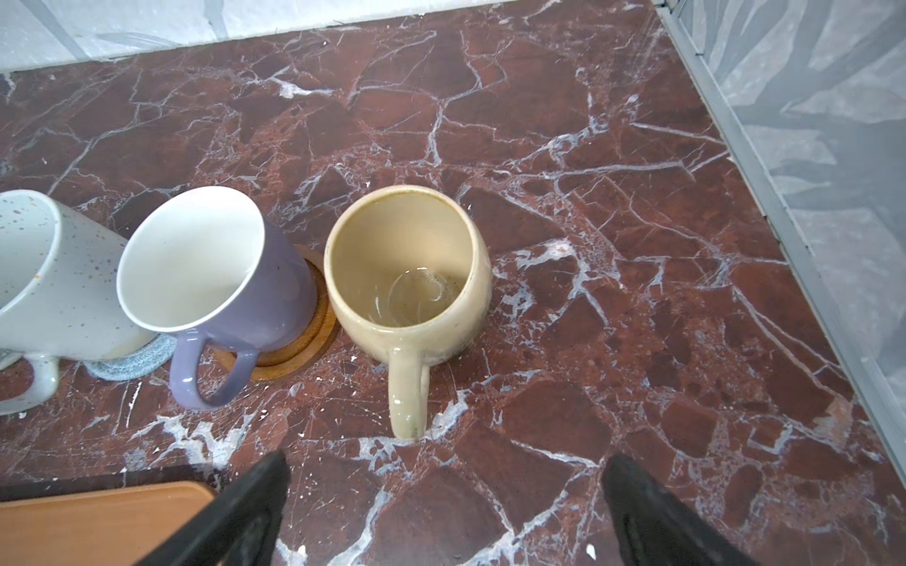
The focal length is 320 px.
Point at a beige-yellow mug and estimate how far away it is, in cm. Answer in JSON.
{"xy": [413, 244], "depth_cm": 22.5}
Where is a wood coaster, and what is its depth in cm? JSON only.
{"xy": [288, 360], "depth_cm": 24.5}
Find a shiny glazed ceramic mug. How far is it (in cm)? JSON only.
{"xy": [215, 279], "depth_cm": 24.1}
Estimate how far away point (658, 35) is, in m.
0.36
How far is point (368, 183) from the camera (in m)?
0.31
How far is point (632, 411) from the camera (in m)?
0.23
